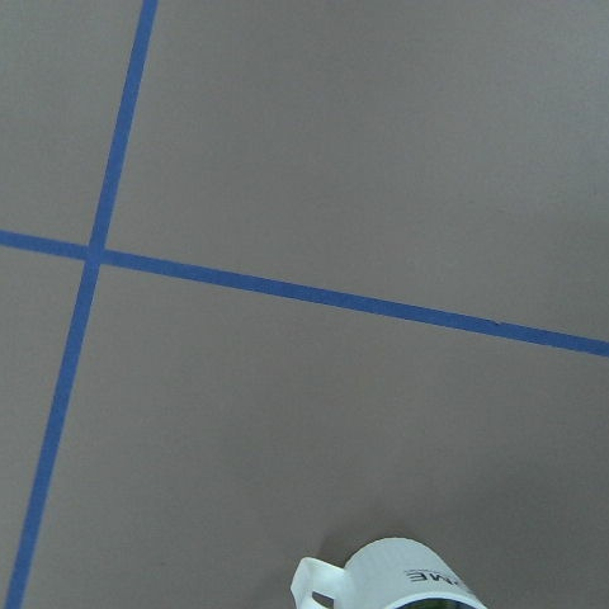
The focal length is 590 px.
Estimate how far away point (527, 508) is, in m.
0.381
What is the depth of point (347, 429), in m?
0.379
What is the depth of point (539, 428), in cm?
38.6
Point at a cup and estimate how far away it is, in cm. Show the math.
Position in the image: (392, 574)
Endpoints: (294, 573), (454, 573)
Apparent span = 454 - 294 = 160 px
Real span ≈ 9.1 cm
Depth = focal length * real span / apparent span = 590 * 9.1 / 160 = 33.6 cm
